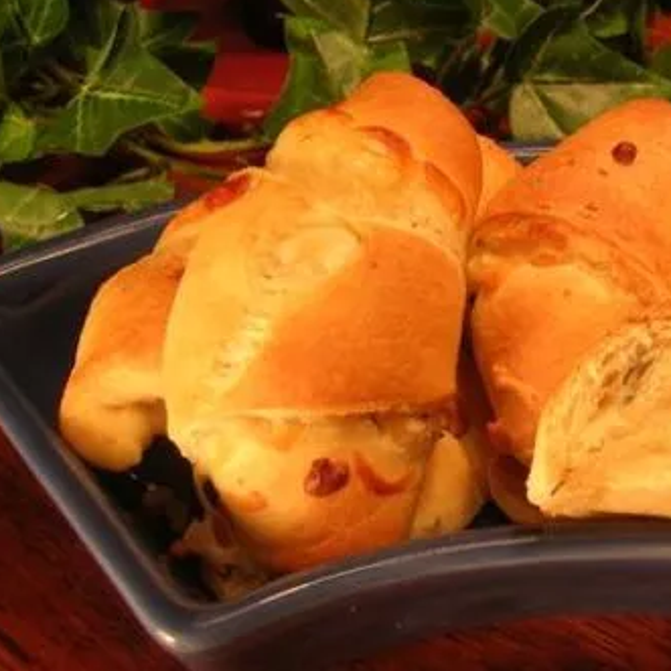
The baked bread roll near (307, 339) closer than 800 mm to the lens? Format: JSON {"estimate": true}
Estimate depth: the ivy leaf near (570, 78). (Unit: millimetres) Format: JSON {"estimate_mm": 541}
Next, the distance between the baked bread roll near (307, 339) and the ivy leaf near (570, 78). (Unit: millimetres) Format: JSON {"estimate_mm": 174}
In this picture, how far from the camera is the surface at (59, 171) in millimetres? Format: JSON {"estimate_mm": 559}
